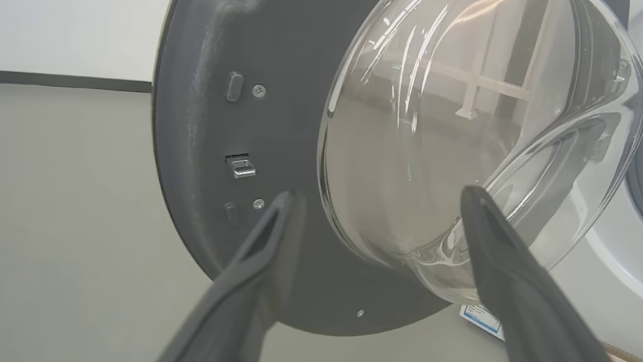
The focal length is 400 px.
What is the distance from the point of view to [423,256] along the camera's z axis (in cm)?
26.5

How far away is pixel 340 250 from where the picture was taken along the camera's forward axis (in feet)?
0.928

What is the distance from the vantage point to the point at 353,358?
0.651m

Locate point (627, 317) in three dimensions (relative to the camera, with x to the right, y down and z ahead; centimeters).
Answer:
(41.6, 19.2, 50.0)

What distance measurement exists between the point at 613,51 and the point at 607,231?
349 mm

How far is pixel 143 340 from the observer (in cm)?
66.9

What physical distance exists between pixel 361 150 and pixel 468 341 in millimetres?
572

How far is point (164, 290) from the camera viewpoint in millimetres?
755

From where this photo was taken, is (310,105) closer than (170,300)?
Yes

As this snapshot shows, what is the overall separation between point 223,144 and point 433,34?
0.422 feet

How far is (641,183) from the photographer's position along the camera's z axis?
43.8 centimetres

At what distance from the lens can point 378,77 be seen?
22.2 cm

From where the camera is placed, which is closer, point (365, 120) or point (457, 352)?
point (365, 120)

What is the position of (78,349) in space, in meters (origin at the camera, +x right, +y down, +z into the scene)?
(-0.339, 0.236, 0.651)

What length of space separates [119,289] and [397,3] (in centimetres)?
71.9

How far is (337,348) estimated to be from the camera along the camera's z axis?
0.661 metres

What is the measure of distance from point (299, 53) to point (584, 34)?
19.8cm

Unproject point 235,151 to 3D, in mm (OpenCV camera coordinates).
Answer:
(-44, -16, 219)

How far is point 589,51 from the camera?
24.3cm

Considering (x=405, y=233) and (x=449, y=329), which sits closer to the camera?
(x=405, y=233)

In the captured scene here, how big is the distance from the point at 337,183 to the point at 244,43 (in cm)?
10.0
